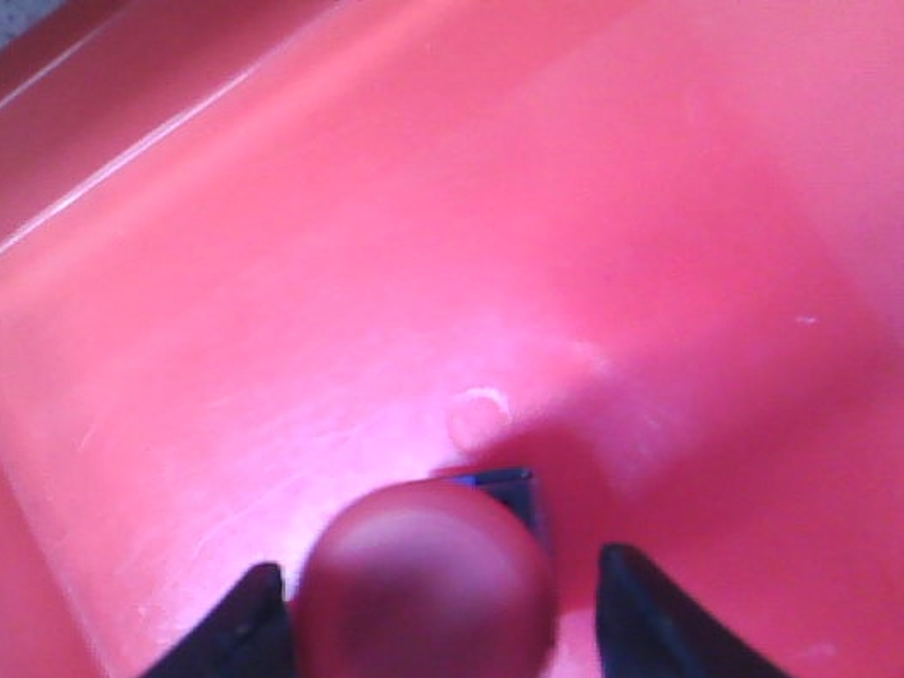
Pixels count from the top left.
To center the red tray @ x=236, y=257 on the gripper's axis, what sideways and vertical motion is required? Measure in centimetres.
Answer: Left by 5.4 cm / up by 2.8 cm
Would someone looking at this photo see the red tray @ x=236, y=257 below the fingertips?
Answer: No
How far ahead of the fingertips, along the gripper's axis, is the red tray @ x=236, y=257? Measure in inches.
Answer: 4.4 in
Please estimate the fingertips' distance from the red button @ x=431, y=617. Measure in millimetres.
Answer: 3 mm
